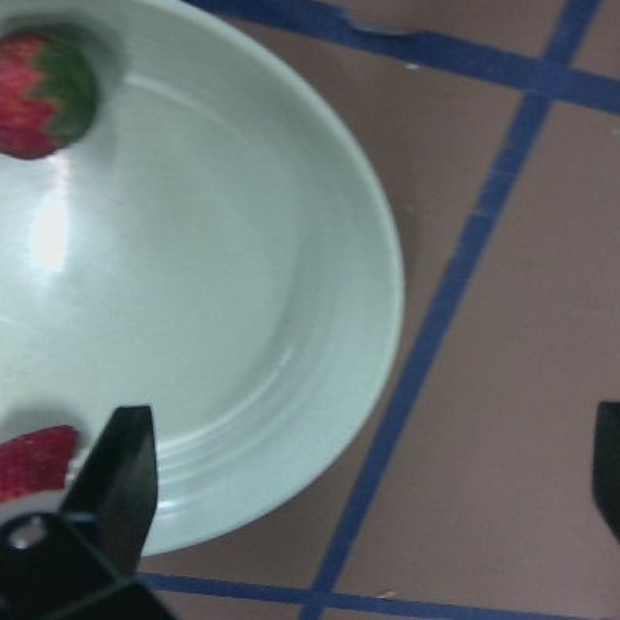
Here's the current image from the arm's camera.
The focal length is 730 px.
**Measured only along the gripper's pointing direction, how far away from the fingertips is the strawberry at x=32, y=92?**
3.0 cm or so.

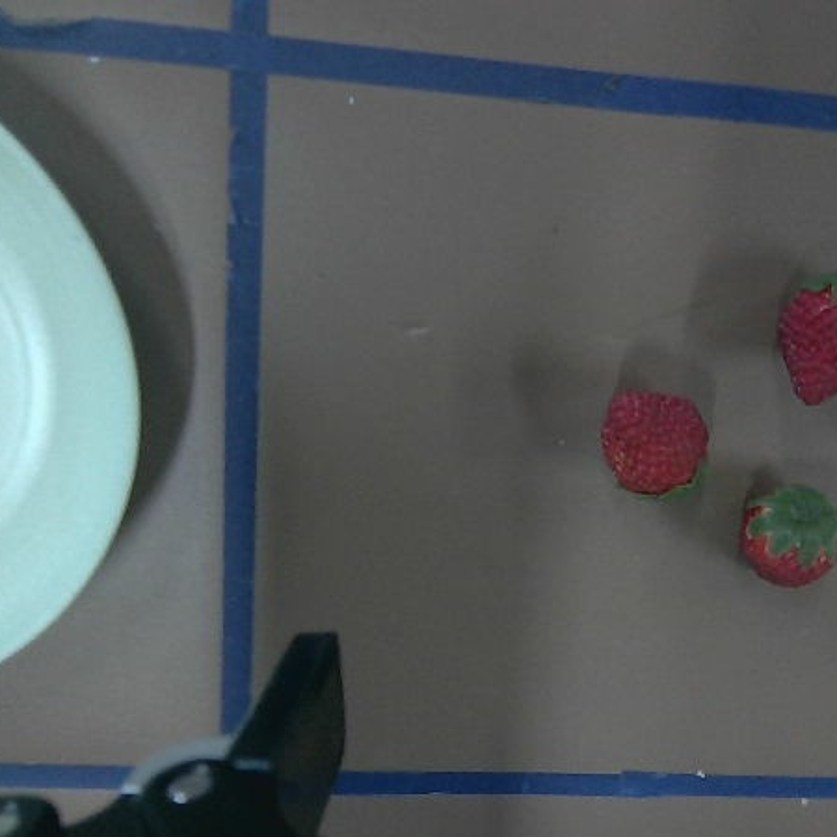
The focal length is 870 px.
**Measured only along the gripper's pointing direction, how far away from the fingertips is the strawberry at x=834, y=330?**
10.1 cm or so.

